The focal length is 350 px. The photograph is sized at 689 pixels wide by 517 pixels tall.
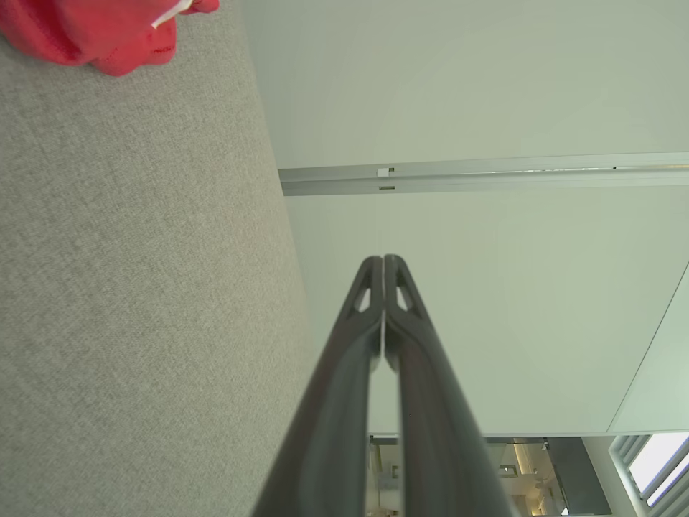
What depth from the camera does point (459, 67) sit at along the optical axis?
60.5 centimetres

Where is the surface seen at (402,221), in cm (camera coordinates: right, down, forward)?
(13.4, -8.7, 80.3)

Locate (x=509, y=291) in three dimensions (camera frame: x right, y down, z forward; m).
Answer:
(0.426, 0.084, 0.872)

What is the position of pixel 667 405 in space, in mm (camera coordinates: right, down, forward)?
(1024, 470, 1008)

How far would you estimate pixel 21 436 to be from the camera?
0.468 feet

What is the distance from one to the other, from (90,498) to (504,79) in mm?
747

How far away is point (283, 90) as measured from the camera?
0.673 metres

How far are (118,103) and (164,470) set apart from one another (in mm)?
212

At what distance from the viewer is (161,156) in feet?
0.697

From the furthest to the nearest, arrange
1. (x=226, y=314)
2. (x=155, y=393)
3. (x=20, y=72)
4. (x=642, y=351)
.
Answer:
(x=642, y=351) > (x=226, y=314) > (x=155, y=393) > (x=20, y=72)

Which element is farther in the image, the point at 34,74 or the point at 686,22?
the point at 686,22

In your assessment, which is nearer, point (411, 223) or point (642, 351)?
point (411, 223)

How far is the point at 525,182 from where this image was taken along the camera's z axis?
711 mm

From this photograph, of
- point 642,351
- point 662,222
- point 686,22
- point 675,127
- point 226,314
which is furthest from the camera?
point 642,351

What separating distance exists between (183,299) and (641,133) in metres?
0.830

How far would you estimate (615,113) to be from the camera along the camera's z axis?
606 mm

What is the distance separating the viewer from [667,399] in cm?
99.4

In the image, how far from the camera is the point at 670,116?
0.592m

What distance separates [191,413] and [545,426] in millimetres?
1275

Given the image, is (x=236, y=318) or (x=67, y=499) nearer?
(x=67, y=499)

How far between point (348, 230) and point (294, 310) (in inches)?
16.12

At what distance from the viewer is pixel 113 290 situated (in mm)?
182

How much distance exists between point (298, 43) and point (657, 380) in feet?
4.334
